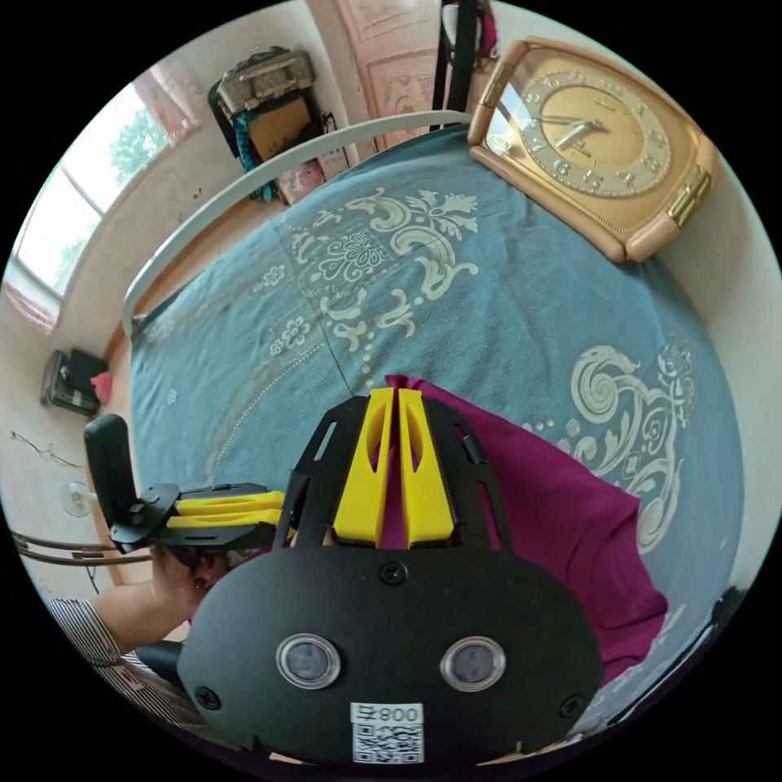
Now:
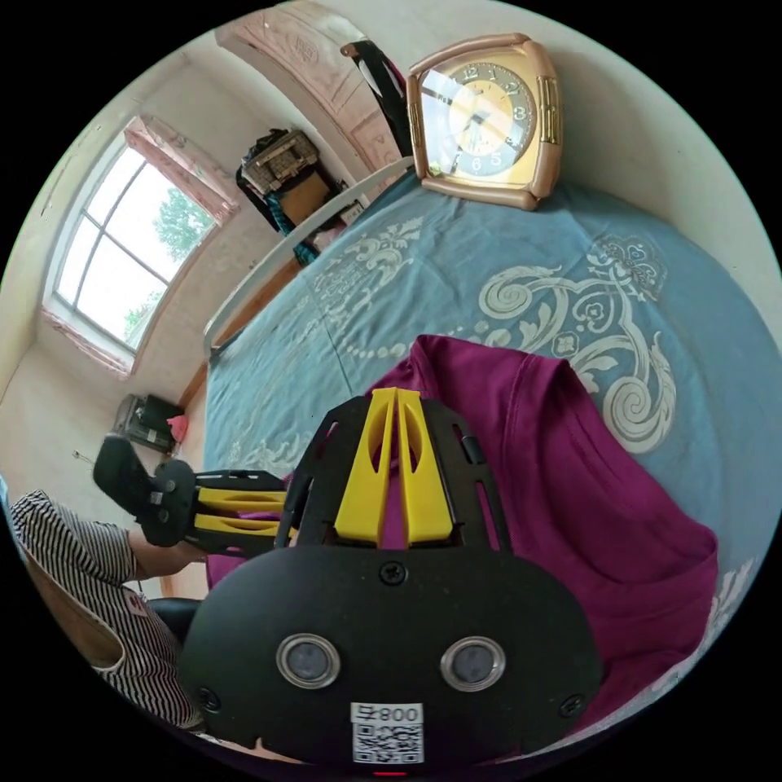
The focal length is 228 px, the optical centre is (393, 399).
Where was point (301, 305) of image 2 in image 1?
[272, 281]
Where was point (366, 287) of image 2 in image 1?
[398, 287]
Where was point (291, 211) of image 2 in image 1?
[258, 136]
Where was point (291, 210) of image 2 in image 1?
[258, 135]
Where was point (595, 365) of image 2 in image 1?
[643, 487]
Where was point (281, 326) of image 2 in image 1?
[237, 308]
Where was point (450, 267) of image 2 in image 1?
[534, 310]
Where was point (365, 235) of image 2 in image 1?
[382, 189]
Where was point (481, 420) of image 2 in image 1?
[561, 545]
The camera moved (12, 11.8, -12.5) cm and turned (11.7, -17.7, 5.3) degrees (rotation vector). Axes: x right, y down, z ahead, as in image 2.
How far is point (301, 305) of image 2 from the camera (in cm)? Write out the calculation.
In image 1: (272, 281)
Lens distortion: too large to triangulate
Depth ≈ 46.8 cm
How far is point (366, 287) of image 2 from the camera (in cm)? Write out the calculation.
In image 1: (398, 287)
Lens distortion: too large to triangulate
Depth ≈ 37.2 cm
